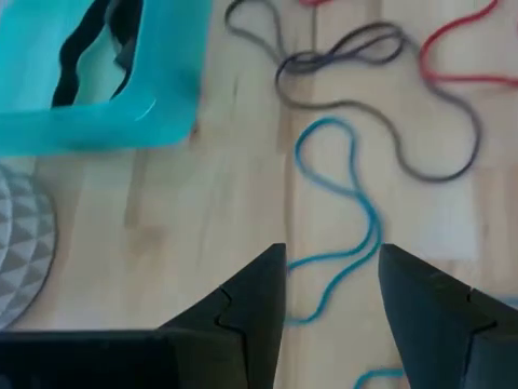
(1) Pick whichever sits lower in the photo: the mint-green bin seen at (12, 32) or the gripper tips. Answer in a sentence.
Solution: The gripper tips are lower in the photo.
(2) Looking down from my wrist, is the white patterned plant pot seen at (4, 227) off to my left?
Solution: yes
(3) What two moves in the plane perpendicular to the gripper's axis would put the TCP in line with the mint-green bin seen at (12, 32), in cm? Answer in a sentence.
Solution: In the gripper's frame, pointing the fingers straight at the mint-green bin seen at (12, 32) calls for a shift of 28.6 centimeters to the left and 9.0 centimeters up.
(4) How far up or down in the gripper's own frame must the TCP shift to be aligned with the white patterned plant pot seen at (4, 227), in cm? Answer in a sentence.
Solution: The TCP, moving up or down in the gripper frame to center on the white patterned plant pot seen at (4, 227), needs to go 3.4 centimeters down.
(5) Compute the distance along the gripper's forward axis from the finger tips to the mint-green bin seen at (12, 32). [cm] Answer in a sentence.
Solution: The forward offset of the mint-green bin seen at (12, 32) from the gripper's fingertips along the gripper's axis is 26.4 centimeters.
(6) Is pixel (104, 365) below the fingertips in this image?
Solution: Yes.
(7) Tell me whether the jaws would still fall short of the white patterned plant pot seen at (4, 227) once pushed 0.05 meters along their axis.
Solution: yes
